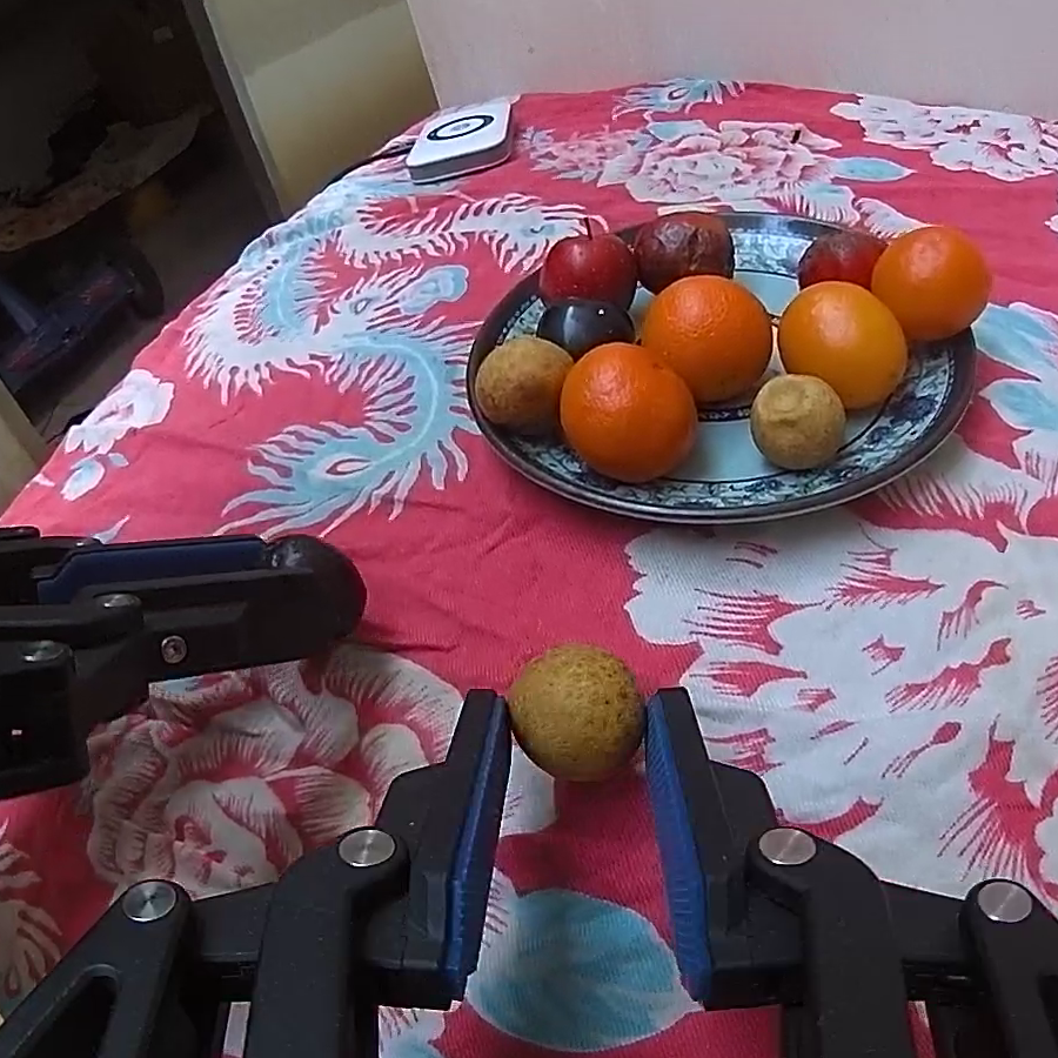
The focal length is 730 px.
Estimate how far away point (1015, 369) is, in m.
0.189
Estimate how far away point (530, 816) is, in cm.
13.3
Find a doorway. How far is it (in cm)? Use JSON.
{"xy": [125, 124], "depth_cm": 246.8}
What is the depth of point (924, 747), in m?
0.125
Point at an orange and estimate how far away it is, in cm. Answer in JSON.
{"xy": [837, 330], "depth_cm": 16.8}
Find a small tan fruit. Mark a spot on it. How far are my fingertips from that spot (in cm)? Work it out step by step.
Where the fingertips would meet: pixel (588, 725), depth: about 12.9 cm
Small tan fruit: pixel (576, 708), depth: about 11.4 cm
Ahead = object depth - fingertip depth = 11.4 - 12.9 = -1.5 cm
Right of the fingertips: about -0.2 cm
Down from the fingertips: about -0.7 cm
Straight-line distance = sqrt(ahead^2 + right^2 + down^2) = sqrt((-1.5)^2 + (-0.2)^2 + (-0.7)^2) = 1.7 cm
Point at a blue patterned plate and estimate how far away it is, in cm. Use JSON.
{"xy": [727, 484], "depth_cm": 17.5}
